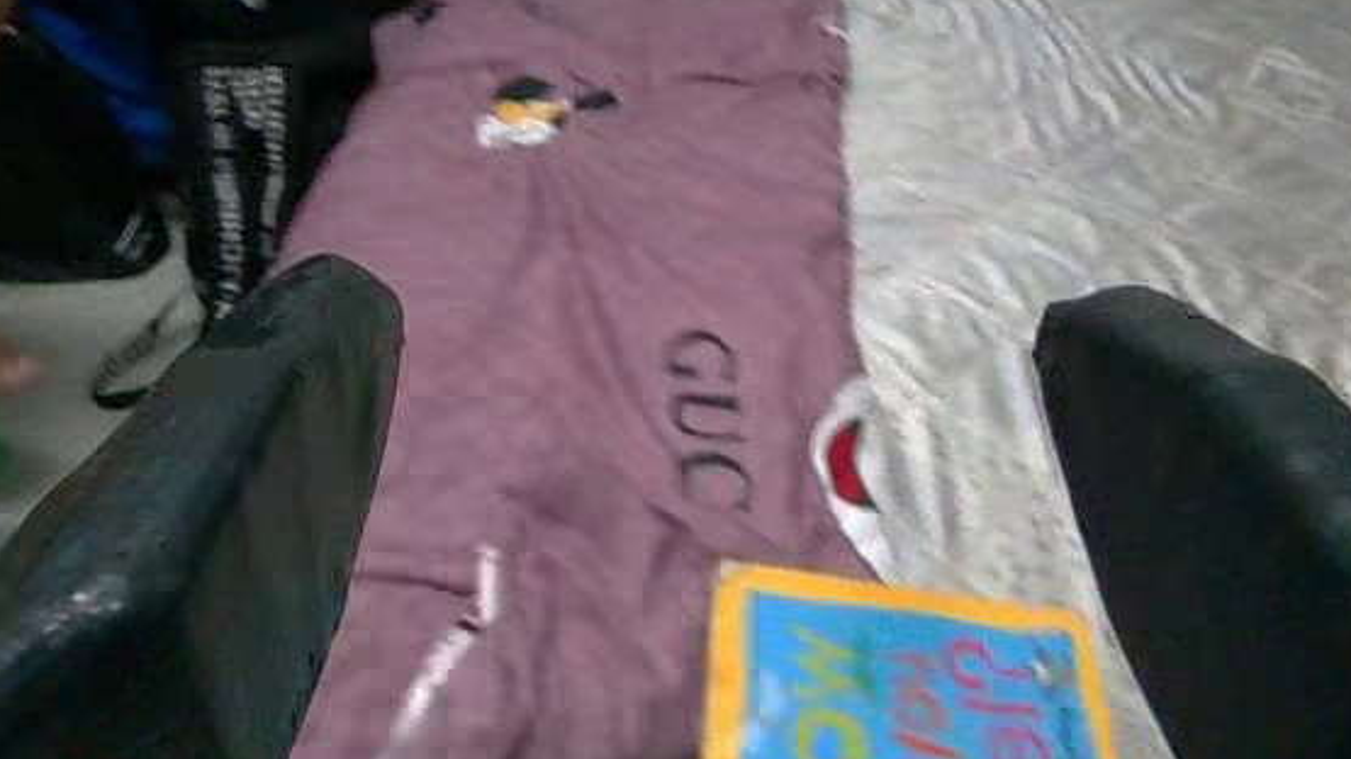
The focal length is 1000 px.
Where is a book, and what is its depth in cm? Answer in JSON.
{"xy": [889, 723], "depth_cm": 44.7}
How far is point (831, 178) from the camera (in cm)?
79.2
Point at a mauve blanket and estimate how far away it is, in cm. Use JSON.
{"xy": [585, 169], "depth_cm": 80.5}
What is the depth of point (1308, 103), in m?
0.946
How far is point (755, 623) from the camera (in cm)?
46.8
